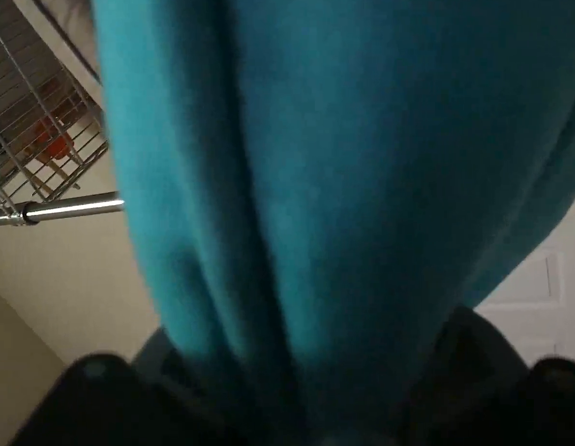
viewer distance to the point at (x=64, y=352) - 2.33 metres
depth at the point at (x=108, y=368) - 0.08 metres
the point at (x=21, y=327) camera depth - 2.22 metres
